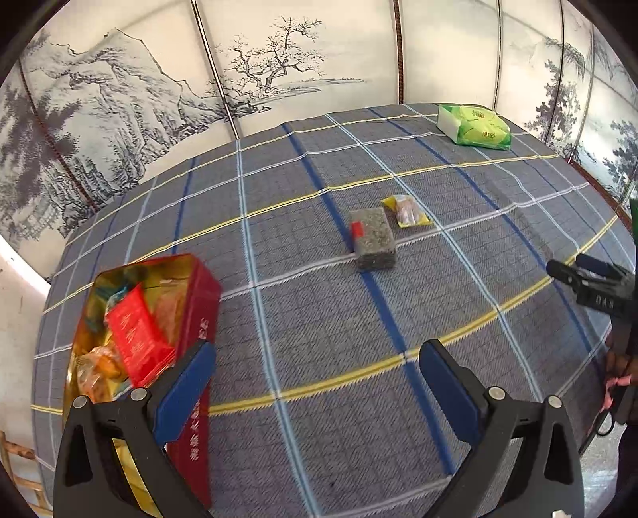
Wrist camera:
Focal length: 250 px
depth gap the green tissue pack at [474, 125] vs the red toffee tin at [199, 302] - 12.3 centimetres
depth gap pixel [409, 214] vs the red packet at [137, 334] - 6.0 centimetres
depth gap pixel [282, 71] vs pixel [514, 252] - 25.2 centimetres
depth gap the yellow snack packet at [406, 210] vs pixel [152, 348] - 7.0 centimetres
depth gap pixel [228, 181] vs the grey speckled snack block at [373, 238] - 14.3 centimetres
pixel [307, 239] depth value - 26.2 centimetres
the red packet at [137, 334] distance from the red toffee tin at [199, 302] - 7.4 centimetres
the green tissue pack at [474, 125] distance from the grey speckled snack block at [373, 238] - 34.0 centimetres
